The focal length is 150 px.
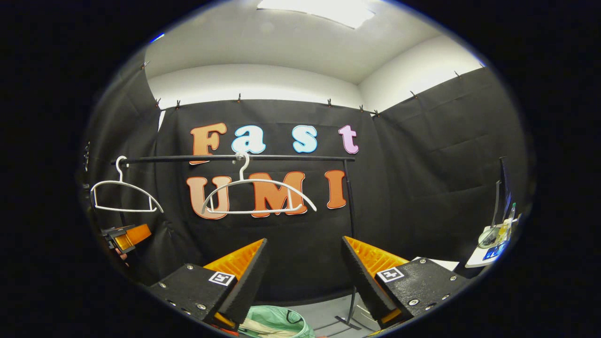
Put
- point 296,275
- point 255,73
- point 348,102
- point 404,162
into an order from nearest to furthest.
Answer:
point 296,275, point 404,162, point 255,73, point 348,102

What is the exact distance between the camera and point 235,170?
3.106ft

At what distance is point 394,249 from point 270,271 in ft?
3.632

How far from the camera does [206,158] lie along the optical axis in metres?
0.390

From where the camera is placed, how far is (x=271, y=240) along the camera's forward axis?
88.5cm

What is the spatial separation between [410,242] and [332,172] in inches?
40.50

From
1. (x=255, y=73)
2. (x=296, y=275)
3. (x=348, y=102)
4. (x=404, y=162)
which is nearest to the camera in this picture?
(x=296, y=275)

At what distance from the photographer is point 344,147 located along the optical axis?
1.210 metres

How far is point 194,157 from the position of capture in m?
0.368

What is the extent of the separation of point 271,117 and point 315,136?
0.398m

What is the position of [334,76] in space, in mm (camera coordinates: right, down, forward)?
(558, -1851, 2008)

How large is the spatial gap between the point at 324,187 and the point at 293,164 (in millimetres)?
296

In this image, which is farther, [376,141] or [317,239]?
[376,141]

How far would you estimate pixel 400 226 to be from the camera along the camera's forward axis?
105.6 cm

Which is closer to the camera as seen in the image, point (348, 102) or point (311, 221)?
point (311, 221)

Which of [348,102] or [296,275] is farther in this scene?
[348,102]

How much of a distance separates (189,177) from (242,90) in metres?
1.447

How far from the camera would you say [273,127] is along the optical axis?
109.1cm

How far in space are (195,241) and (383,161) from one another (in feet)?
5.862

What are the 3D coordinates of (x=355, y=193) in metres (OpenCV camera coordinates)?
(0.431, 0.190, 1.132)

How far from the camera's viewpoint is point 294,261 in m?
0.875

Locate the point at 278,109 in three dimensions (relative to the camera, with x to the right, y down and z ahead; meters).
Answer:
(-0.196, -0.605, 1.149)

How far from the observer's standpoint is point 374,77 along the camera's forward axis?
5.552ft
